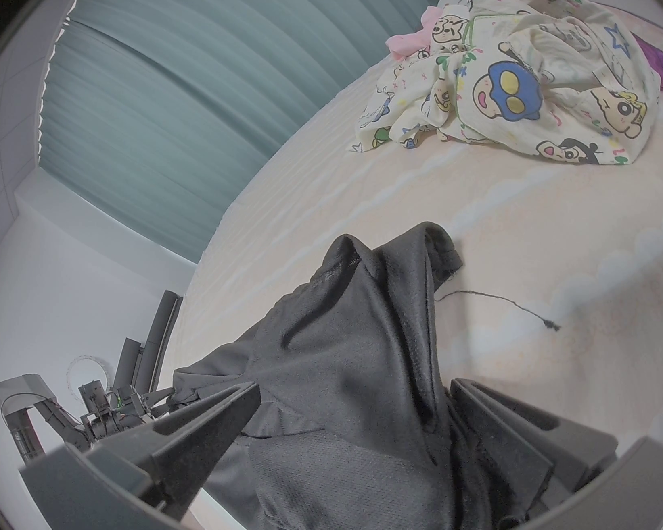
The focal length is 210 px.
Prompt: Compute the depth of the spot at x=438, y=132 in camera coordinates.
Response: Approximately 0.17 metres.

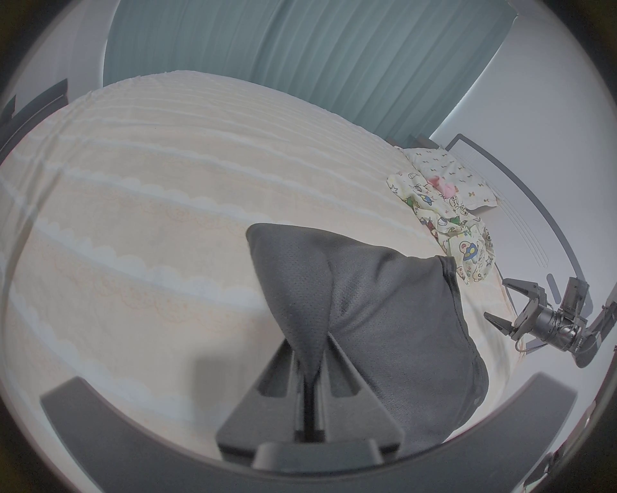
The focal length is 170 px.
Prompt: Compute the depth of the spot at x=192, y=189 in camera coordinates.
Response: Approximately 0.14 metres.

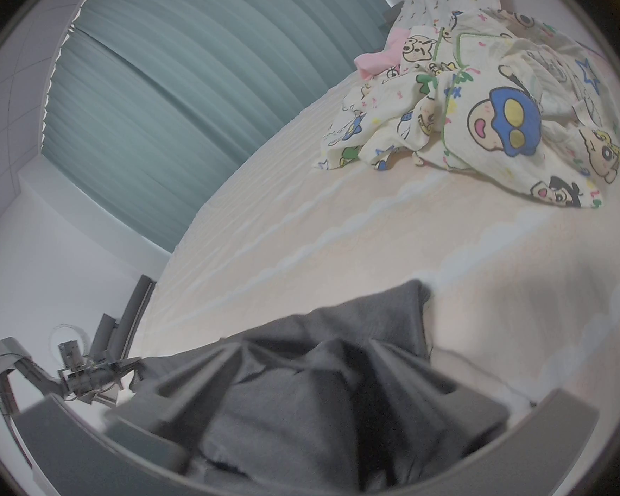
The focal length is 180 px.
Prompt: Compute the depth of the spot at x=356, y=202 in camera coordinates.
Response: Approximately 0.18 metres.

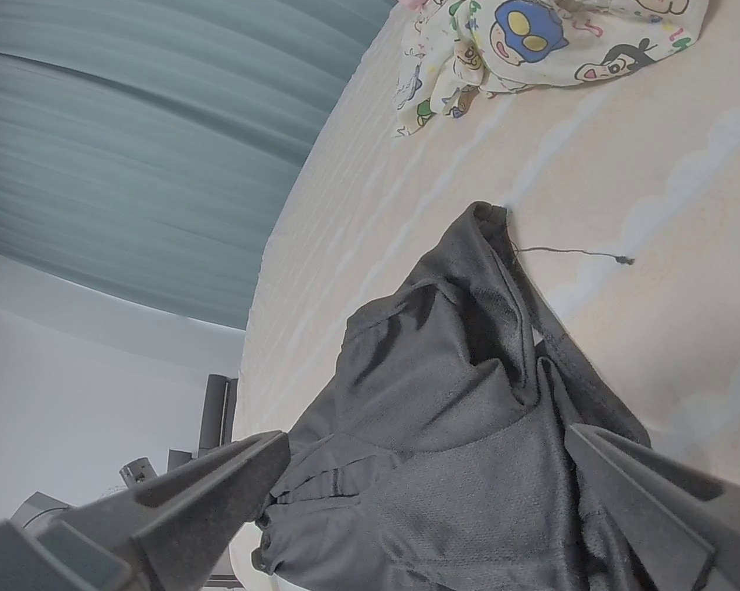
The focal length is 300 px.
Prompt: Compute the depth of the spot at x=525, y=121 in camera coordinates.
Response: Approximately 0.17 metres.

